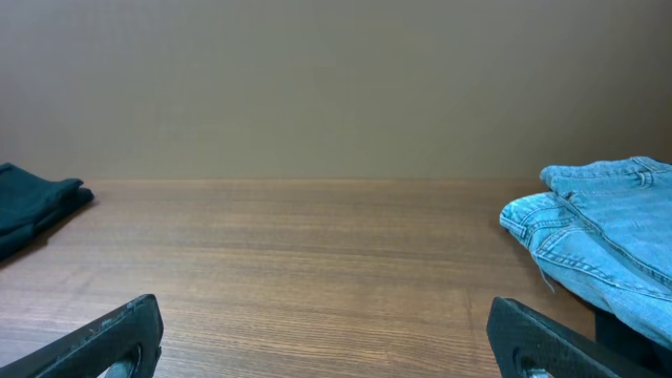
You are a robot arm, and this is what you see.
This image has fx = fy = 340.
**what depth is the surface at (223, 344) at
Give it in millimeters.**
About 317 mm.

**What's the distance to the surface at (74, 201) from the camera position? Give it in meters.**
Roughly 0.597 m from the viewpoint.

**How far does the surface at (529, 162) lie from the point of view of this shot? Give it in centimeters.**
About 57.0 cm.

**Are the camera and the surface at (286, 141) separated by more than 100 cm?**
no

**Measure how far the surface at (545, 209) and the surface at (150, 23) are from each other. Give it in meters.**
Best guess: 0.661 m.

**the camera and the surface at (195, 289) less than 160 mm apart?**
no

